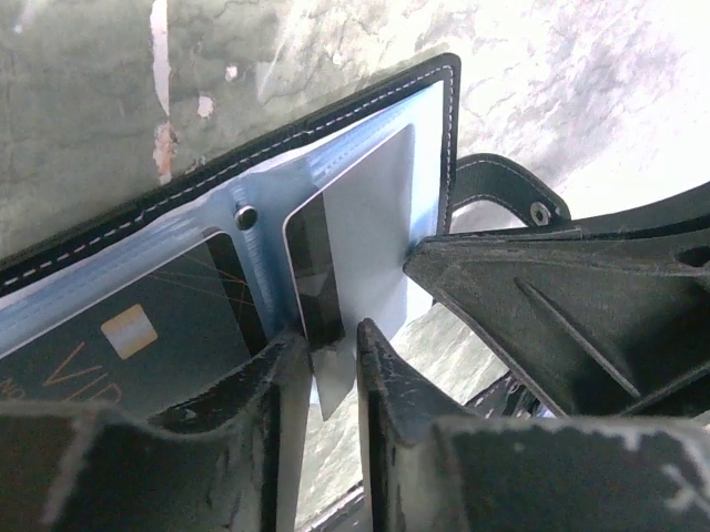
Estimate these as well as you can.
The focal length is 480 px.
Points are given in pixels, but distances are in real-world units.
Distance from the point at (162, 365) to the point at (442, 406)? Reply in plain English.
About 6.3 centimetres, straight-line.

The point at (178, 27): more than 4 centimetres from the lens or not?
Yep.

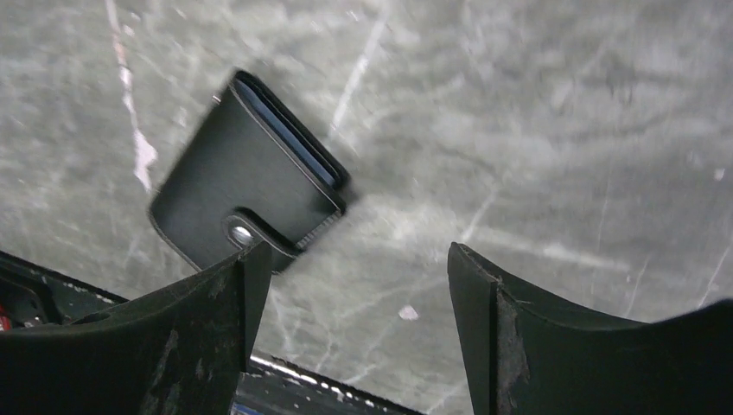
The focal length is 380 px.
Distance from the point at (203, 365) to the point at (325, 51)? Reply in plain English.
About 12.6 centimetres, straight-line.

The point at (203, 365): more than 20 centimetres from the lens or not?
Nope.

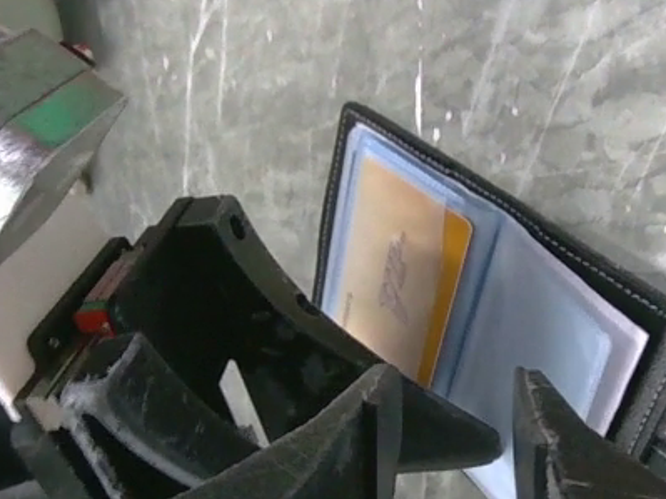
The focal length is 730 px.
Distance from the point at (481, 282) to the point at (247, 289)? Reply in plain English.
About 7.6 centimetres, straight-line.

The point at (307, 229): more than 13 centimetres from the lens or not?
Yep.

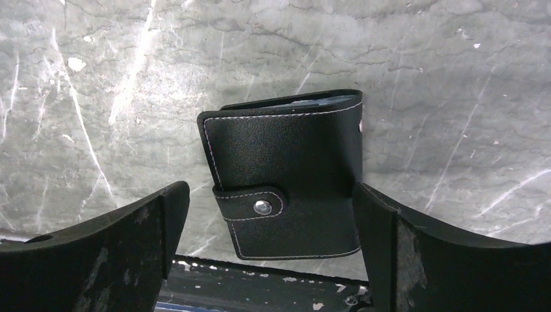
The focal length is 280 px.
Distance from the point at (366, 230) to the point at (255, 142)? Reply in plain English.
About 6.4 centimetres, straight-line.

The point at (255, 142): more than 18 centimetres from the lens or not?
Nope.

